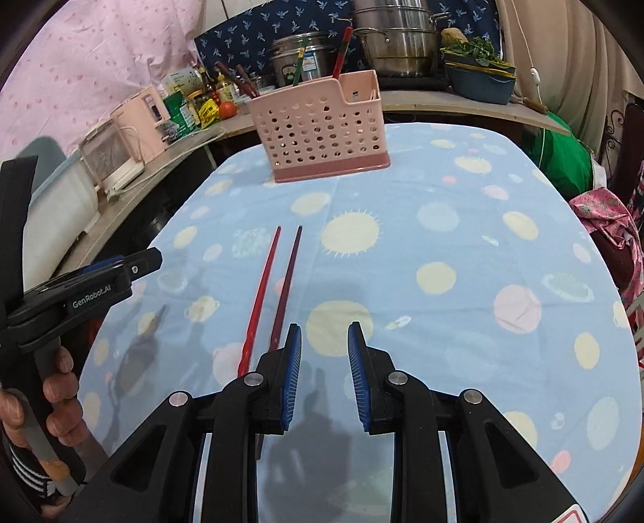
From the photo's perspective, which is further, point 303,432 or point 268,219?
point 268,219

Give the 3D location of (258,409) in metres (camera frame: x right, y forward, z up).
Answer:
(-0.020, 0.067, -0.043)

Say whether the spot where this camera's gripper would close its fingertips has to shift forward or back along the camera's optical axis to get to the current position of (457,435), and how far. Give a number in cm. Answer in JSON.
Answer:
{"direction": "back", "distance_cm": 7.2}

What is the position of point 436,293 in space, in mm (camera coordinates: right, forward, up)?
(94, 191, -19)

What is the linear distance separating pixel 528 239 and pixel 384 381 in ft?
0.794

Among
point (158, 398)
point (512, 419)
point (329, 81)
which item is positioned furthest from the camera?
point (329, 81)

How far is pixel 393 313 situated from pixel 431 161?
269 mm

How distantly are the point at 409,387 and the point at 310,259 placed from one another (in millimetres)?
191

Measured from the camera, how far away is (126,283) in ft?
0.374

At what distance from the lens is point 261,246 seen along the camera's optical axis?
28.4 centimetres

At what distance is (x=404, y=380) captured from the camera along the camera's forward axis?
0.073 meters

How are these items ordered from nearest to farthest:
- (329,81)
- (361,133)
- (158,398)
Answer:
(158,398)
(329,81)
(361,133)

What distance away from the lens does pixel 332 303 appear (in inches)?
8.33

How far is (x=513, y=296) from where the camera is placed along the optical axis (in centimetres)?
16.6

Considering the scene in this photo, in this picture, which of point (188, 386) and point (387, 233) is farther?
point (387, 233)

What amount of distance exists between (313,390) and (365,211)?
201 millimetres

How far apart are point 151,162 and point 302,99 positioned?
2.021 ft

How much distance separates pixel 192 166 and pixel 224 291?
61.6cm

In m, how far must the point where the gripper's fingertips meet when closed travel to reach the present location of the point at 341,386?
0.058

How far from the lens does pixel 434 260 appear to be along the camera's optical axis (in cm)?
21.3

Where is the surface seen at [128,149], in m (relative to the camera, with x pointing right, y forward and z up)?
(-0.603, 0.522, 0.375)

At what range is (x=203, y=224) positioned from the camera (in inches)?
13.99

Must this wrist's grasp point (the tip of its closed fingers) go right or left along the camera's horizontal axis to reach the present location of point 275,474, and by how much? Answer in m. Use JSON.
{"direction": "left", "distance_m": 0.034}

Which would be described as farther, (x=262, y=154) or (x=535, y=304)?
(x=262, y=154)

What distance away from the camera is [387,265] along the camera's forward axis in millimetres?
223

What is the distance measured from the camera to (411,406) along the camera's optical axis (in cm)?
6.2

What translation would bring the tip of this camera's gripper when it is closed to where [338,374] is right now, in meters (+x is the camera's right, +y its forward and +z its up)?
(0.009, 0.040, -0.039)
